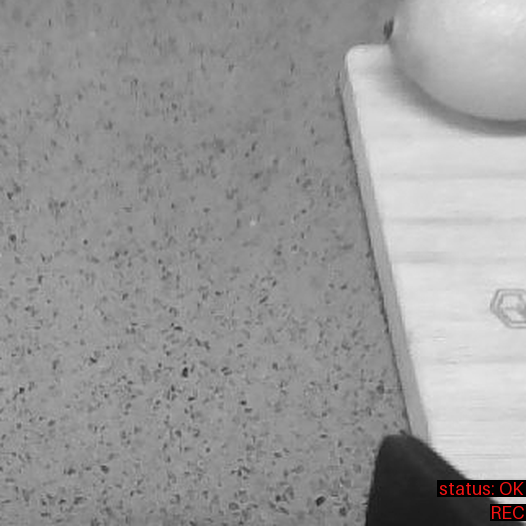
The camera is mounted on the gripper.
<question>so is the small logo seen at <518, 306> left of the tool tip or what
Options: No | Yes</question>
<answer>No</answer>
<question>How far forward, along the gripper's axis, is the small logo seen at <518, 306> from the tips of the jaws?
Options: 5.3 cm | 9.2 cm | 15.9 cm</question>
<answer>15.9 cm</answer>
